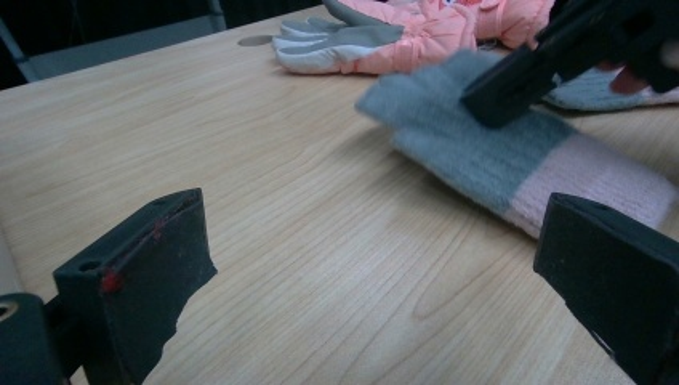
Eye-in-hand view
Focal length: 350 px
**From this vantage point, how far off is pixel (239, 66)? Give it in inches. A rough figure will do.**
15in.

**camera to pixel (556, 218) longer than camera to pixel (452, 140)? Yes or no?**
No.

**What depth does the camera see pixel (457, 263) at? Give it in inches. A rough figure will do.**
6in.

